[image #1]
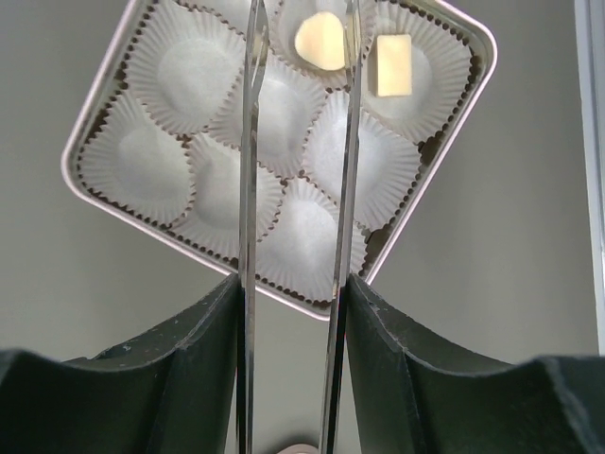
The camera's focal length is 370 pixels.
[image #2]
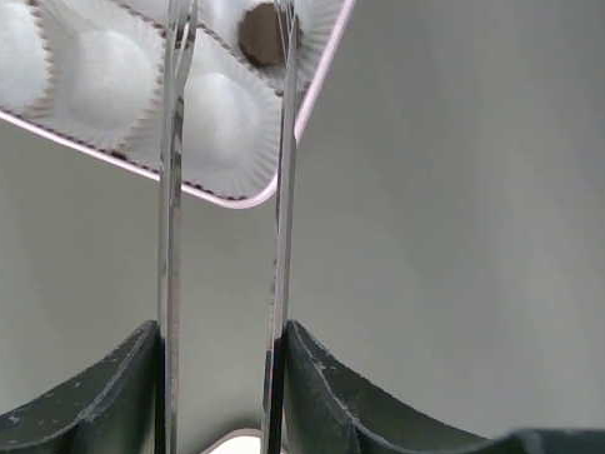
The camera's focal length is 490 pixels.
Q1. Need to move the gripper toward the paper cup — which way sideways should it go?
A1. Left

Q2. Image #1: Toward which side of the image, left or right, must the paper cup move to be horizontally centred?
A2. Right

